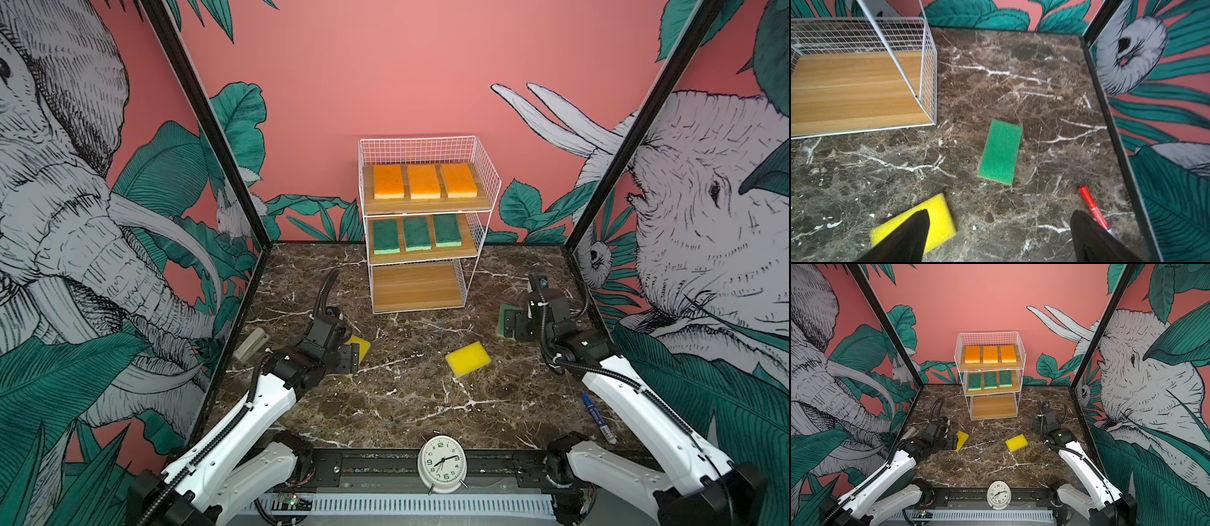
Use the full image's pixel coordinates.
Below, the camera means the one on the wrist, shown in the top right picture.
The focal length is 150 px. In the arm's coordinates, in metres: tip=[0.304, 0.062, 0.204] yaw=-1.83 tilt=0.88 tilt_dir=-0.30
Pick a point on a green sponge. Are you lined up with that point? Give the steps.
Green sponge: pixel (1000, 152)
Spot straight below the gripper: (991, 209)
Gap right in the image ≈ 0.017 m
Gap up in the image ≈ 0.098 m
Image right, in the arm's axes = (cos(yaw), sin(yaw)) = (cos(-1.83), sin(-1.83)) = (-0.256, -0.967)
Image up, in the arm's axes = (-sin(yaw), cos(yaw)) = (0.967, -0.256)
Move = gap right × image right + gap up × image up = 0.017 × (-0.256, -0.967) + 0.098 × (0.967, -0.256) = (0.090, -0.042) m
Goal = tip + move = (0.304, 0.062) + (0.090, -0.042) = (0.394, 0.020) m
Length of the move = √(0.090² + (-0.042)²) = 0.099 m
Lined up (within 0.02 m)? 0.099 ≥ 0.02, so no
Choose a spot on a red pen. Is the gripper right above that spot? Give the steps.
Red pen: pixel (1092, 207)
Spot straight below the gripper: (991, 209)
Gap right in the image ≈ 0.192 m
Gap up in the image ≈ 0.002 m
Image right, in the arm's axes = (cos(yaw), sin(yaw)) = (cos(-1.83), sin(-1.83)) = (-0.256, -0.967)
Image up, in the arm's axes = (-sin(yaw), cos(yaw)) = (0.967, -0.256)
Move = gap right × image right + gap up × image up = 0.192 × (-0.256, -0.967) + 0.002 × (0.967, -0.256) = (-0.047, -0.186) m
Goal = tip + move = (0.304, 0.062) + (-0.047, -0.186) = (0.257, -0.124) m
Length of the move = √((-0.047)² + (-0.186)²) = 0.192 m
Lined up (within 0.02 m)? 0.192 ≥ 0.02, so no
